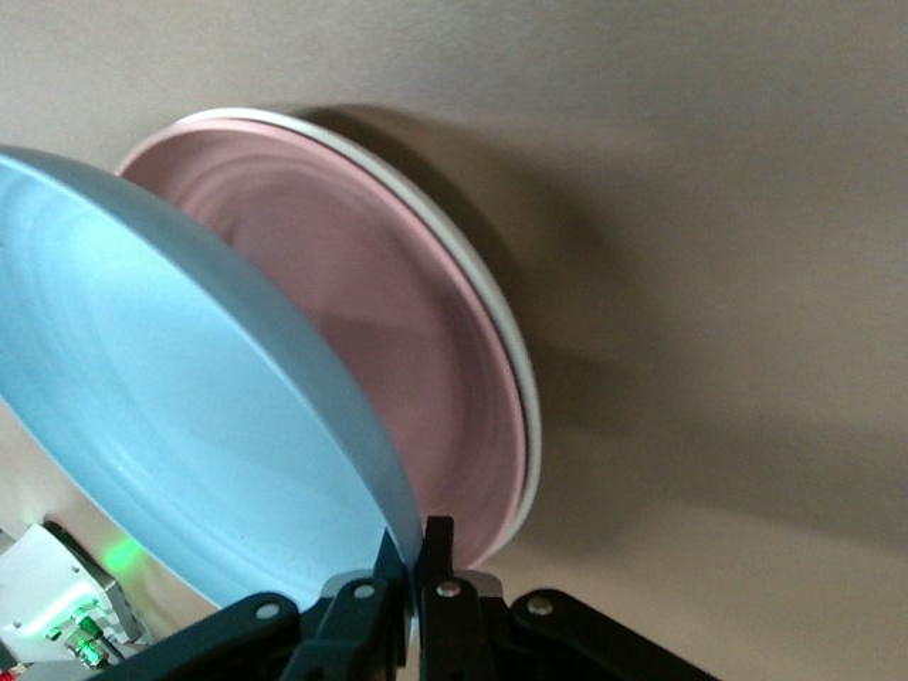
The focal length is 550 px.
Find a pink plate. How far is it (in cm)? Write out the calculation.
Location: (342, 244)
Endpoints: (205, 119), (526, 491)
Size in the image = √((526 − 205)² + (491 − 119)²) = 491 px
True size ≈ 14.9 cm
Distance = focal length × true size / size in the image = 550 × 14.9 / 491 = 16.7 cm
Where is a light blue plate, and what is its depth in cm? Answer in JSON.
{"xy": [162, 369], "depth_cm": 17.2}
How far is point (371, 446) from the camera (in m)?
0.122
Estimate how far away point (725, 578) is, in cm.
19.5
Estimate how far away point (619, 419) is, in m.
0.186
